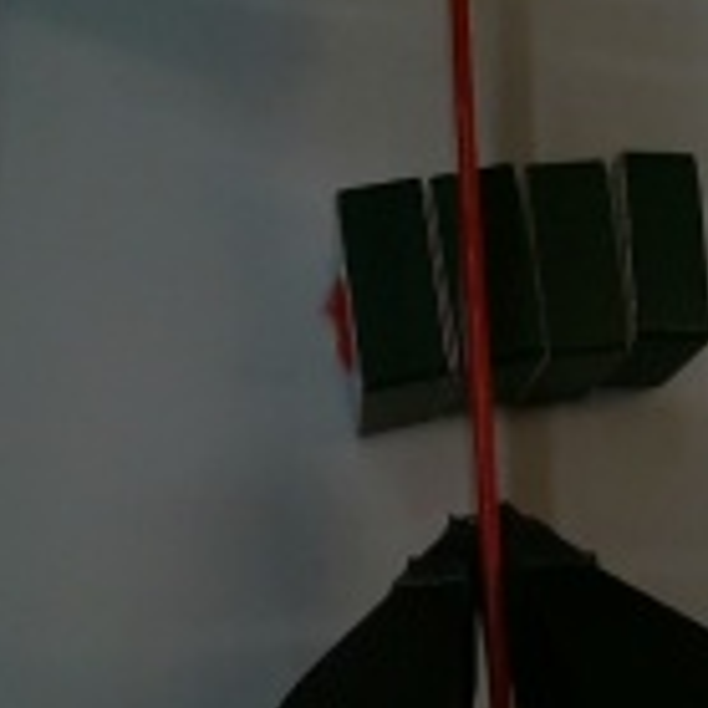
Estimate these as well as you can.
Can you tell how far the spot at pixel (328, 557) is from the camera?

19.0 cm

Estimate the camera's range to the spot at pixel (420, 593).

10.6 cm

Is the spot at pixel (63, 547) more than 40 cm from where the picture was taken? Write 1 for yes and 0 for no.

0

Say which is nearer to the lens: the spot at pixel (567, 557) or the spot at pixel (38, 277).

the spot at pixel (567, 557)

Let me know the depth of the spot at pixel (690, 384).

19.7 cm

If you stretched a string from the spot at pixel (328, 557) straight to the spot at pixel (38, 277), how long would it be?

9.0 cm

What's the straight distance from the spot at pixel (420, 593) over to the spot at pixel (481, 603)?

1.7 cm

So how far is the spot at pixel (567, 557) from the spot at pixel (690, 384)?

10.3 cm

